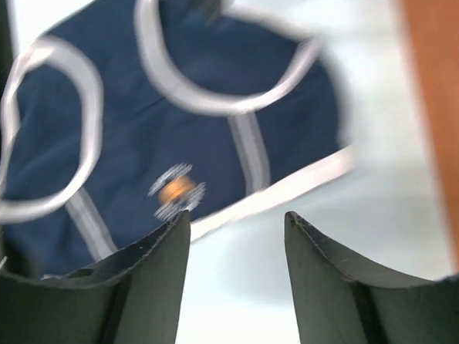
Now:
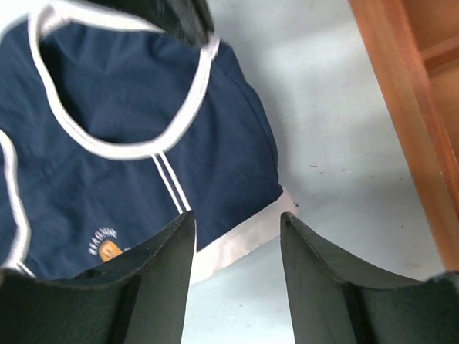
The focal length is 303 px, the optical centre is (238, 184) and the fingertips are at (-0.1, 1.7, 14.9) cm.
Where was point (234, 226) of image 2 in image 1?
[299, 168]
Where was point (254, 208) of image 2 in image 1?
[317, 156]
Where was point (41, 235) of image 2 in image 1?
[107, 169]
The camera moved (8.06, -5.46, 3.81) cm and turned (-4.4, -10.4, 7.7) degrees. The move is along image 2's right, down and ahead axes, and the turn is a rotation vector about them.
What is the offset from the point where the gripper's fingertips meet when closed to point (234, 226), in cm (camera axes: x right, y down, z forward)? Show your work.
Same point in image 1: (299, 168)
Lens distortion: small
Corrected for the turn = (299, 168) rotated by (4.4, 10.4, -7.7) degrees = (355, 131)
Disparity in x = 355 - 234 = 121 px
Pixels from centre = 355 - 238 = 117 px
Depth = (focal length × move right - pixels from centre × move ahead) / disparity = (303 × 8.06 - 117 × 3.81) / 121 = (2442.18 - 445.77) / 121 = 1996.41 / 121 = 16.5 cm
Right of the camera = (x - centre x) × depth / focal length = (234 - 238) × 16.5 / 303 = -0.2 cm
Down from the camera = (y - centre y) × depth / focal length = (226 - 184) × 16.5 / 303 = 2.3 cm
Offset = (right, down, depth) - fingertips = (-0.2, 2.3, 16.5) - (-0.1, 1.7, 14.9) = (-0.1, 0.6, 1.6) cm
Would the fingertips close on that exact spot? maybe
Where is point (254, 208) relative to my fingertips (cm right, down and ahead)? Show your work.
Same point in image 1: (317, 156)
Lens distortion: small
Corrected for the turn = (317, 156) rotated by (4.4, 10.4, -7.7) degrees = (374, 115)
Disparity in x = 374 - 254 = 120 px
Pixels from centre = 374 - 238 = 136 px
Depth = (focal length × move right - pixels from centre × move ahead) / disparity = (303 × 8.06 - 136 × 3.81) / 120 = (2442.18 - 518.16) / 120 = 1924.02 / 120 = 16.0 cm
Right of the camera = (x - centre x) × depth / focal length = (254 - 238) × 16.0 / 303 = 0.8 cm
Down from the camera = (y - centre y) × depth / focal length = (208 - 184) × 16.0 / 303 = 1.3 cm
Offset = (right, down, depth) - fingertips = (0.8, 1.3, 16.0) - (-0.1, 1.7, 14.9) = (0.9, -0.4, 1.1) cm
Would the fingertips close on that exact spot? maybe
